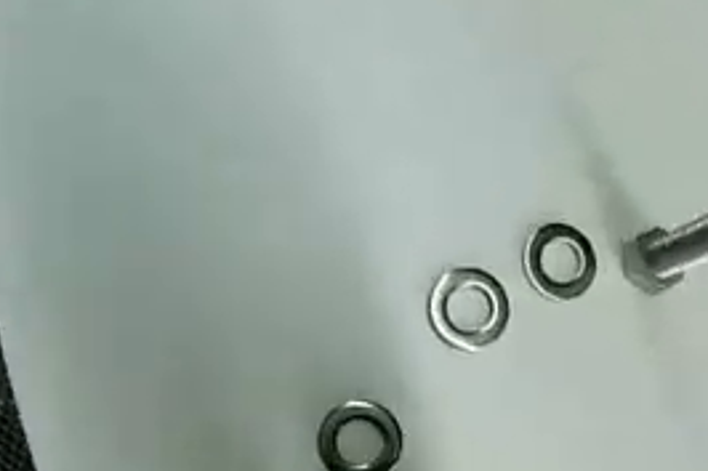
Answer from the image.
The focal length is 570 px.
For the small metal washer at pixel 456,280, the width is 0.020 m.
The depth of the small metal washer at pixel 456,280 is 0.134 m.
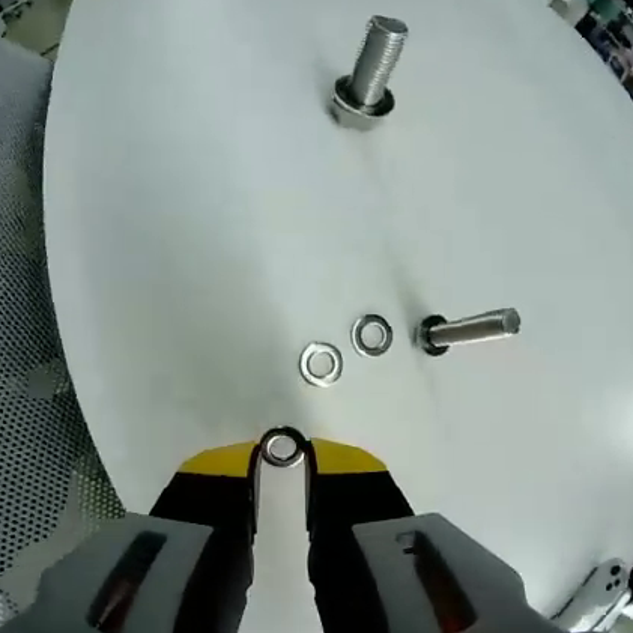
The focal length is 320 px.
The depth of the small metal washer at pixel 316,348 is 0.140 m.
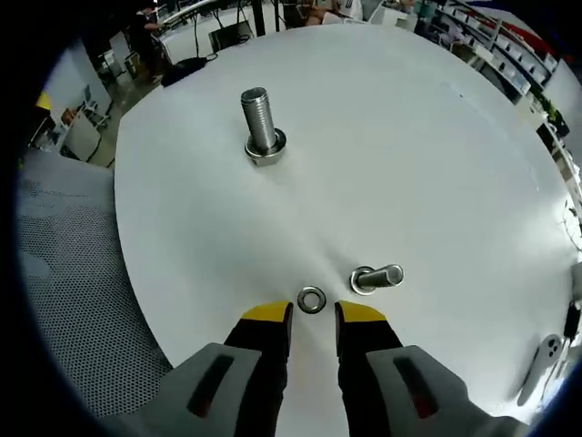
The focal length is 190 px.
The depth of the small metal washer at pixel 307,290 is 0.128 m.
